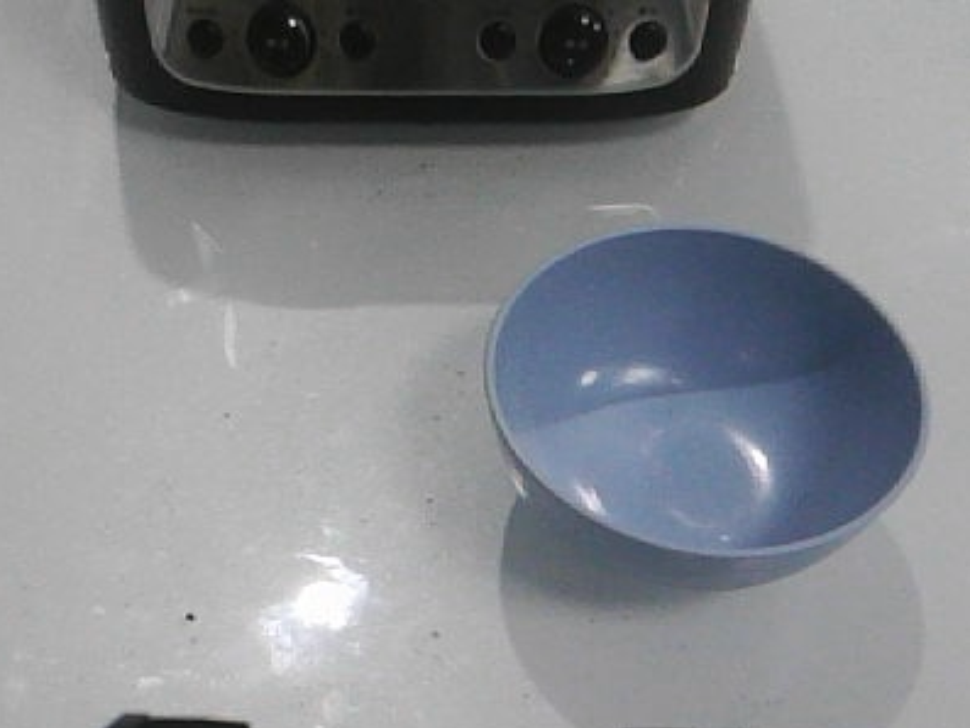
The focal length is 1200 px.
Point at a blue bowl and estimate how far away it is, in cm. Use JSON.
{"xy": [695, 389], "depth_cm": 42.5}
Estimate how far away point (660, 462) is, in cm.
41.1
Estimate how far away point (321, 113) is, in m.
0.495
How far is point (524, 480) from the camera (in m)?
0.355
